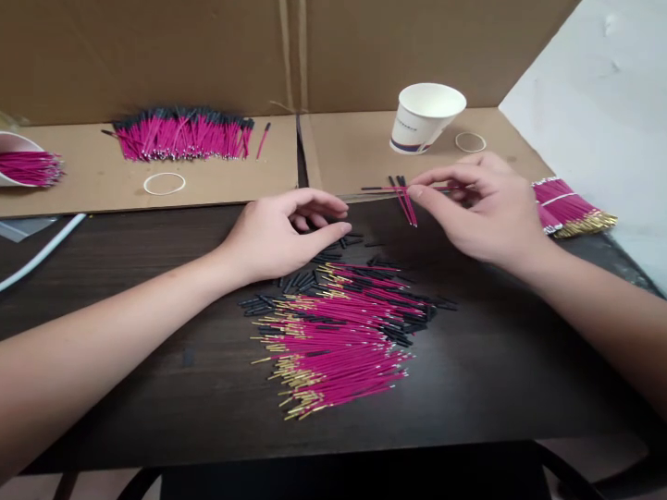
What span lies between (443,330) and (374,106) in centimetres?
40.2

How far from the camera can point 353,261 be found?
31.8 cm

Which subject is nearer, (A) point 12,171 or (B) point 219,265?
(B) point 219,265

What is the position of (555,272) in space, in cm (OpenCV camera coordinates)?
(17.6, 2.4, 24.6)

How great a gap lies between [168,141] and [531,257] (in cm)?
42.3

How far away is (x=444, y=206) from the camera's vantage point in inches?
10.19

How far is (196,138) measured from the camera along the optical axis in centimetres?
35.6

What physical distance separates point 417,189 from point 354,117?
238 millimetres

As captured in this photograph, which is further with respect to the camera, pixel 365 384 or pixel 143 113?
pixel 143 113

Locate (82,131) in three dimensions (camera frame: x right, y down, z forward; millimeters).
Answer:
(-342, -212, 371)

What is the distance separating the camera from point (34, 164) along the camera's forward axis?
0.315 metres

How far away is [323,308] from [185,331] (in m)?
0.131

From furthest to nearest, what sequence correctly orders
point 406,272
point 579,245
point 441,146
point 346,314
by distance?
1. point 441,146
2. point 579,245
3. point 406,272
4. point 346,314

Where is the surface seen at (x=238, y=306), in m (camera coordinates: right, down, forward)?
(-0.093, 0.072, 0.283)

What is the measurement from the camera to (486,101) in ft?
1.437

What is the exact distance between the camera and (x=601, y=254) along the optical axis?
345mm

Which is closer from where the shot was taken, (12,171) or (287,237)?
(287,237)

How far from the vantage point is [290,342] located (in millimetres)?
268

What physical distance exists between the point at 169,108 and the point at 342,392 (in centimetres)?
46.9

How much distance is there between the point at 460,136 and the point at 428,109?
0.124m

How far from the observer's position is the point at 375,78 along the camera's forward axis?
38.2 centimetres

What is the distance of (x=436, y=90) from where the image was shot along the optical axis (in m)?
0.325

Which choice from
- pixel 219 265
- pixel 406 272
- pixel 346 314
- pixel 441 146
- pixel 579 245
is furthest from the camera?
pixel 441 146
